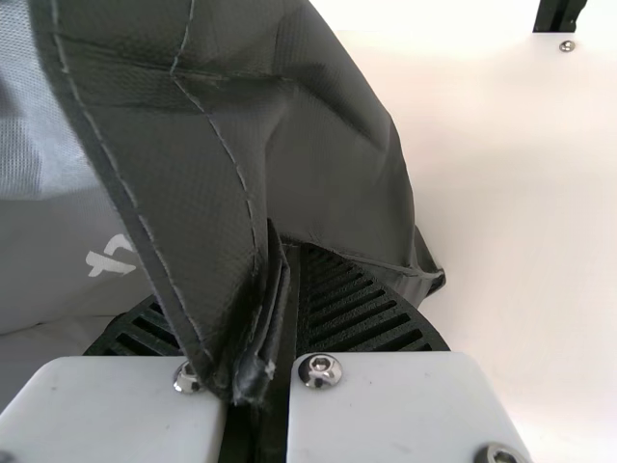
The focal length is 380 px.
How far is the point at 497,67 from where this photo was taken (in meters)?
0.424

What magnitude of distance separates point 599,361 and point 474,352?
97 mm

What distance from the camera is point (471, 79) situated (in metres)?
0.430

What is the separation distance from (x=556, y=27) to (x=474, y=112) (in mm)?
124

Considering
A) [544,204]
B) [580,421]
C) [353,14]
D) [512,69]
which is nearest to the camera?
[580,421]

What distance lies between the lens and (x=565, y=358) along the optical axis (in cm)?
32.4

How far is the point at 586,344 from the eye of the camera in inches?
12.69

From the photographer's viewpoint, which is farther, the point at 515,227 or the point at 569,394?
the point at 515,227

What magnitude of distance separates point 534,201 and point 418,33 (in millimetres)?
255

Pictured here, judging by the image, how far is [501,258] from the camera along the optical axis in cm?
36.5

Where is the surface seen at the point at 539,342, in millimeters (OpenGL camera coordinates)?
(205, -100, -334)

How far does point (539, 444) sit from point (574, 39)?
15.99 inches

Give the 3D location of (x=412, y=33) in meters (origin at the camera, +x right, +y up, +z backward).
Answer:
(0.130, 0.249, -0.475)

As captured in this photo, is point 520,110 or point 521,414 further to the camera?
point 520,110

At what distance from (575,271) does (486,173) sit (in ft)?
0.408

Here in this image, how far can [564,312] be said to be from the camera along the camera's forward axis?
0.335m

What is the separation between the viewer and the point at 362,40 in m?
0.497

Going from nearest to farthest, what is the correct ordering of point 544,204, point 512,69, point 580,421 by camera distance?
point 580,421, point 544,204, point 512,69

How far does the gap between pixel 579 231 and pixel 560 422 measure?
0.169m

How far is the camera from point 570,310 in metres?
0.334

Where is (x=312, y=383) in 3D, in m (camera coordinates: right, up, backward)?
(0.001, -0.026, -0.064)

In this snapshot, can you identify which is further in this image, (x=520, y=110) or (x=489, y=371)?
(x=520, y=110)

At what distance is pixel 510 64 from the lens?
420mm
